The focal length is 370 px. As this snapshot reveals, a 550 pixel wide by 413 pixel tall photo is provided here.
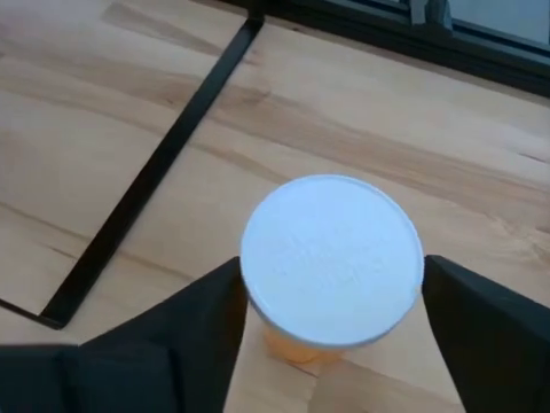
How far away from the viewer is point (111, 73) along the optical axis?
216mm

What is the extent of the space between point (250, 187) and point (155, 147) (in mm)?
53

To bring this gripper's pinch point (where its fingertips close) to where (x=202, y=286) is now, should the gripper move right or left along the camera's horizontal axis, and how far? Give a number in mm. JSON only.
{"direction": "left", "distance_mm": 36}

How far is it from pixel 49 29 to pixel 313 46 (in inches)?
6.30

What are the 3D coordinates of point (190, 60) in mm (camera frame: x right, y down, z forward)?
(-49, -86, 223)

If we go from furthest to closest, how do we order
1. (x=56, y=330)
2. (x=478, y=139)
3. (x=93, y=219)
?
1. (x=478, y=139)
2. (x=93, y=219)
3. (x=56, y=330)

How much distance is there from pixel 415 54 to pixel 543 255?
0.454 ft

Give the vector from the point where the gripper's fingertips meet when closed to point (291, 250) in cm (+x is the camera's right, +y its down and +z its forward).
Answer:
(-1.6, -0.9, -2.0)

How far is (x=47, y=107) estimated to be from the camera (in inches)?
8.00

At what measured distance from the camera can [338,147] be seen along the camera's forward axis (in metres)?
0.190

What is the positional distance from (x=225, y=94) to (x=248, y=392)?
14.9 centimetres

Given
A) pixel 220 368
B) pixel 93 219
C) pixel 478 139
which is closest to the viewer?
pixel 220 368

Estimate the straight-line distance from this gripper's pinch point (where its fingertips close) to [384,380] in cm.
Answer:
5.6

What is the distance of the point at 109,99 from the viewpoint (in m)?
0.206

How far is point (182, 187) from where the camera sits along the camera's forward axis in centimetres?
17.7

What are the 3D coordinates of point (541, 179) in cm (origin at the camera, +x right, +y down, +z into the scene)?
(13.7, -1.4, 18.0)

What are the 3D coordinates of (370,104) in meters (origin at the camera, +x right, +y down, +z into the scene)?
(0.054, -0.057, 0.205)

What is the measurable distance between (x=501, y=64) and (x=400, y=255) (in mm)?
189

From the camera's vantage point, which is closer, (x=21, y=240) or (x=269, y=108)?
(x=21, y=240)

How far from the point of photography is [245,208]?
171 millimetres

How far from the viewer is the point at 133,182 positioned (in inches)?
7.03

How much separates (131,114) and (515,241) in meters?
0.200

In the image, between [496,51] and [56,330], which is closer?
[56,330]

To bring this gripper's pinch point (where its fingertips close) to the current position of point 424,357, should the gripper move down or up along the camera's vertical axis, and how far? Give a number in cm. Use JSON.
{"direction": "down", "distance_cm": 3.8}

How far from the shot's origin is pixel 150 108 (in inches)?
8.01

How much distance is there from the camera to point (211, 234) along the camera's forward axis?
0.541 feet
